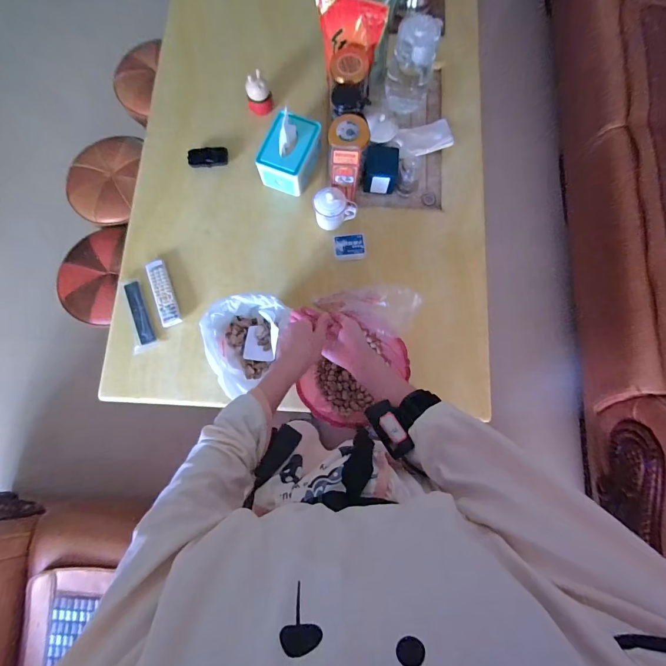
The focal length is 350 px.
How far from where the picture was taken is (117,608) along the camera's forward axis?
9.43 inches

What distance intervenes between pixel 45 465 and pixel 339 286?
5.117 feet

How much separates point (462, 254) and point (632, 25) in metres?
1.189

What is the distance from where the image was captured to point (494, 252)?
1938 millimetres

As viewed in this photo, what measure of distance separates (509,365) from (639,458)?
2.871ft

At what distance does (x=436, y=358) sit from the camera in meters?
0.906

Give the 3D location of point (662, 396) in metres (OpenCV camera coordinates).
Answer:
(0.935, 0.180, 0.986)

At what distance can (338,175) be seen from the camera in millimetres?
852

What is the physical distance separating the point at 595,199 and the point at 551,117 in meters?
0.614

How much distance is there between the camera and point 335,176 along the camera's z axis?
859mm

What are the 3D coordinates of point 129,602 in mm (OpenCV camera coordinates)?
(-143, 190, 245)

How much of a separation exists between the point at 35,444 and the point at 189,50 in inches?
65.19

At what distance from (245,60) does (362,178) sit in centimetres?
51.1

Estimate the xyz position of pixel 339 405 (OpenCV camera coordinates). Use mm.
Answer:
(15, 171, 824)

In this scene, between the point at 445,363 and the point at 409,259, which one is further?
the point at 409,259

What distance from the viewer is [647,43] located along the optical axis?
4.049 feet

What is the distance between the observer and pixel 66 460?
1.548 meters

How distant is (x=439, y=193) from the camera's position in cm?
101.6

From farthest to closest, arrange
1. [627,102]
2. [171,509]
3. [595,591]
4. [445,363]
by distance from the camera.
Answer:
[627,102] → [445,363] → [171,509] → [595,591]

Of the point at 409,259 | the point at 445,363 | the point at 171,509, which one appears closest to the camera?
the point at 171,509

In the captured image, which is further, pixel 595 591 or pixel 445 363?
pixel 445 363

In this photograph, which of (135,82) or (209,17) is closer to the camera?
(209,17)

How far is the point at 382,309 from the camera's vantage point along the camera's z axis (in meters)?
0.814
